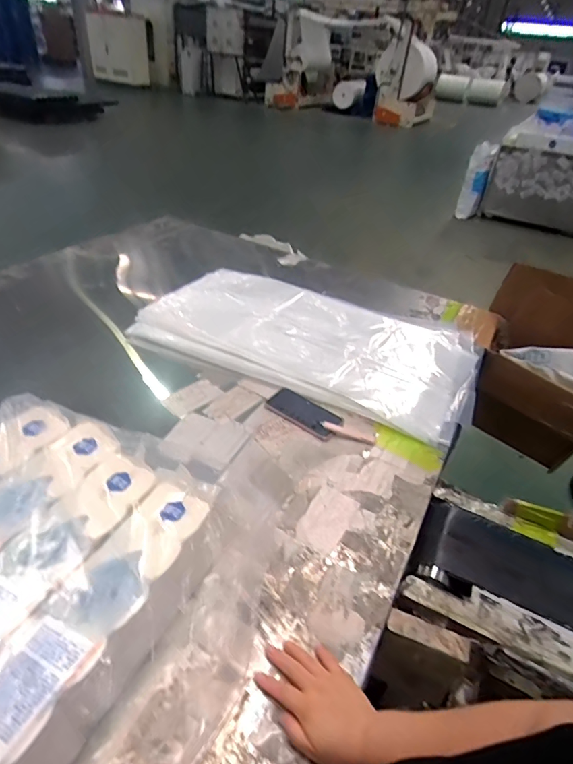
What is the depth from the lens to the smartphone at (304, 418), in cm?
96.9
